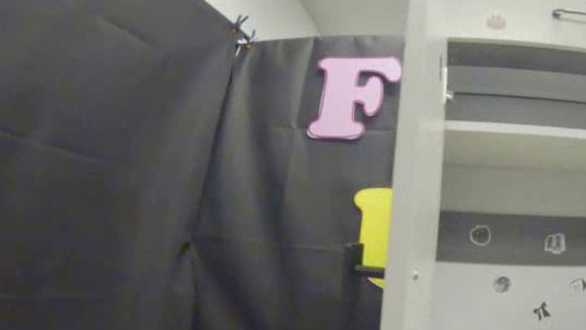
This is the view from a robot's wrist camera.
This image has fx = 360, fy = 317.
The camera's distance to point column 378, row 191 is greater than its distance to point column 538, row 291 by 31 cm.
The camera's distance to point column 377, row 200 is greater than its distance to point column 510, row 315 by 29 cm.
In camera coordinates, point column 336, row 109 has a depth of 101 cm.
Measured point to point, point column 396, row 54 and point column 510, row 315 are 89 cm apart.
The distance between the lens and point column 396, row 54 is 99 cm.
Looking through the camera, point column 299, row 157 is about 102 cm away.
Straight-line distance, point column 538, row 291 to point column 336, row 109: 77 cm.
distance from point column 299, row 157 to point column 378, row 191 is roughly 27 cm
